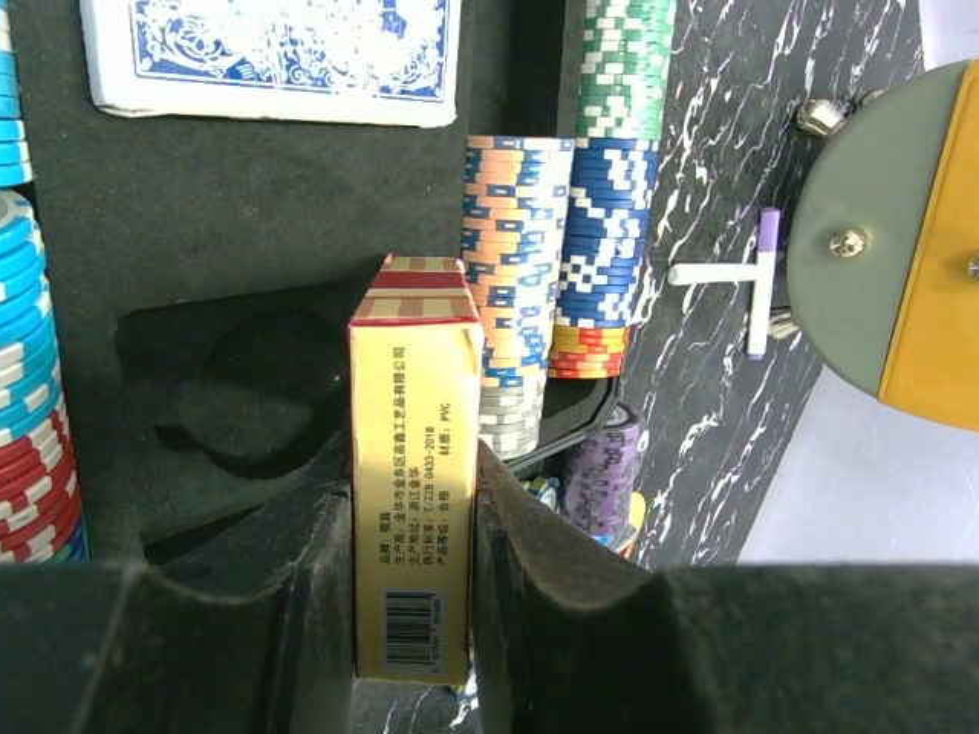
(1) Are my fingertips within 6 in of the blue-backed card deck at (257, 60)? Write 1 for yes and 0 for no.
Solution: 1
